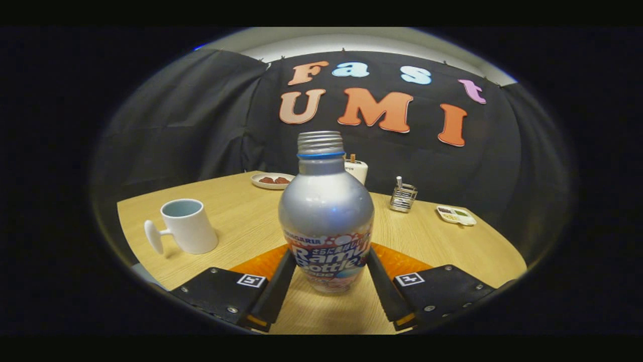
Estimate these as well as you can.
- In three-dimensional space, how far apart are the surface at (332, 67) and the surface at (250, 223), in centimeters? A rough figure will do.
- Somewhere around 98 cm.
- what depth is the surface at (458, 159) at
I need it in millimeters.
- I'd estimate 632 mm.
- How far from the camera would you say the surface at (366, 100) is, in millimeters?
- Its depth is about 709 mm.
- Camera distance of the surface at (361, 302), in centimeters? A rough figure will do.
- It's 15 cm away.
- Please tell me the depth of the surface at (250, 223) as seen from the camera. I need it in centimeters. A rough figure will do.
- Somewhere near 32 cm.
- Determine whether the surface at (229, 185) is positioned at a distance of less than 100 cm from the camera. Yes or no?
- Yes
